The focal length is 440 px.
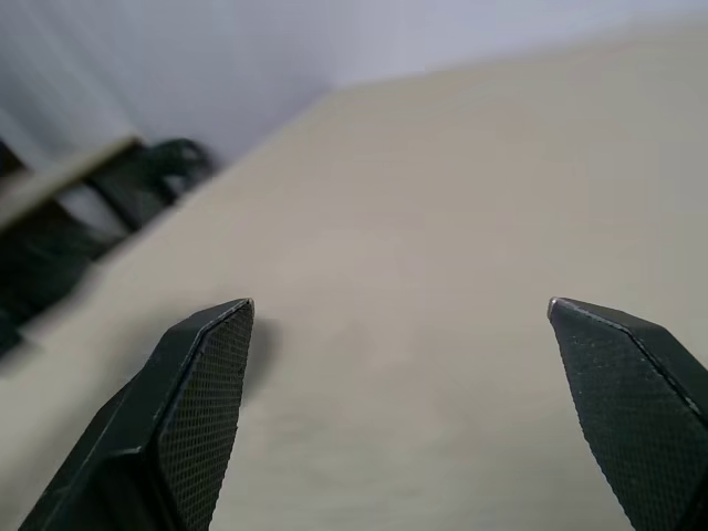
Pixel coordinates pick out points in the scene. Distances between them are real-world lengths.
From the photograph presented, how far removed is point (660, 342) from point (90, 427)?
8.9cm

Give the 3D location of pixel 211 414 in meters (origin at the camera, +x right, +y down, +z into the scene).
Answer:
(-0.024, 0.026, 0.076)

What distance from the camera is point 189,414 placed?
6.6 cm

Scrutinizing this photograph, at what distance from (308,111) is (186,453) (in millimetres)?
759

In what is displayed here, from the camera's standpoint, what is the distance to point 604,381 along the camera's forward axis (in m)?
0.079

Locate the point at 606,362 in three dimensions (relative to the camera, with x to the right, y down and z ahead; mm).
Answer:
(47, 17, 79)

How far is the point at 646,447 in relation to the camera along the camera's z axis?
68mm

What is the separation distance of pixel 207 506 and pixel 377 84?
753mm

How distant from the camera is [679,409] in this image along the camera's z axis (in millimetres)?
62

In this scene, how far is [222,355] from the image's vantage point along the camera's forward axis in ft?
0.272

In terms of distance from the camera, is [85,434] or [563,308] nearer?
[85,434]

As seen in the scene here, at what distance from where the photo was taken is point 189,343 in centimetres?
7.3

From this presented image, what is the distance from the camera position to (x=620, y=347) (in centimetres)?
7.6

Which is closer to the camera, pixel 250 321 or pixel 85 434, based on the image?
pixel 85 434

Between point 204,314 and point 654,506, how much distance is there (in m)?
0.083

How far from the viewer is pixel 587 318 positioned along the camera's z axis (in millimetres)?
86

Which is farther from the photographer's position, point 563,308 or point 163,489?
point 563,308

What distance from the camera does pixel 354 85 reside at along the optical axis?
30.07 inches

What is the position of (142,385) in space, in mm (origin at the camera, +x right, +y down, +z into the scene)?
(-31, 18, 65)

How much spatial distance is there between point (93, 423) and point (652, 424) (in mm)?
83

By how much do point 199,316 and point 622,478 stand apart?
82mm
